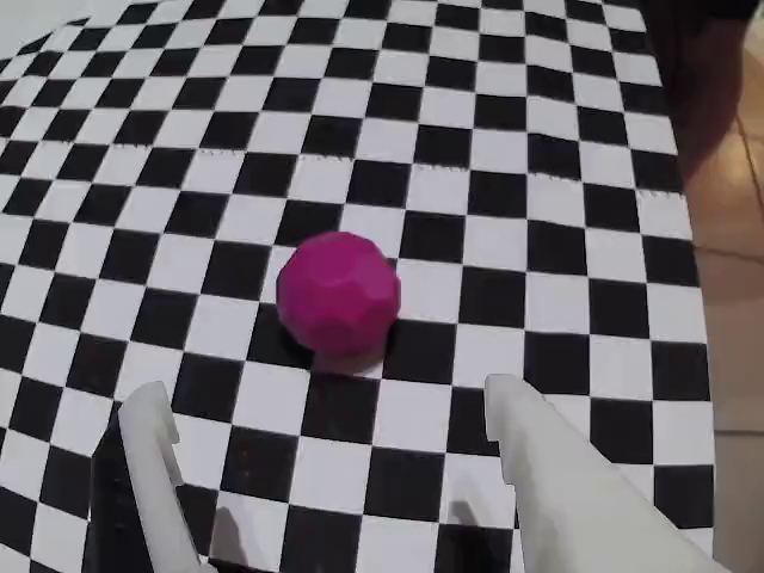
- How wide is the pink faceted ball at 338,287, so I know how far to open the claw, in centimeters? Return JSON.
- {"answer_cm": 3.2}
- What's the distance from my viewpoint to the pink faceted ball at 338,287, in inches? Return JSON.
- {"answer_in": 6.4}
